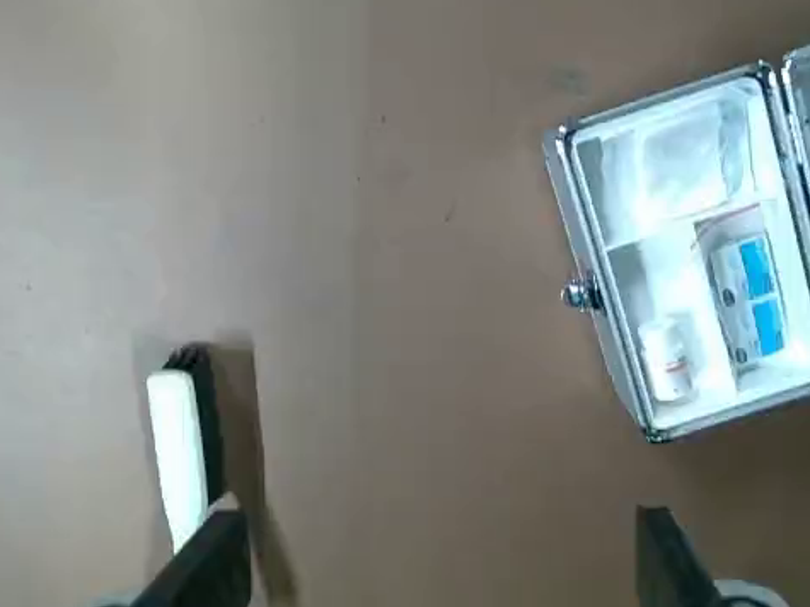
Q: How long is the small white bottle at column 659, row 335 at its longest point in centimeters? Digits only.
A: 6.2
Q: Measure the width of the small white bottle at column 659, row 335 from the image. Give it in centimeters. Digits only.
A: 3.1
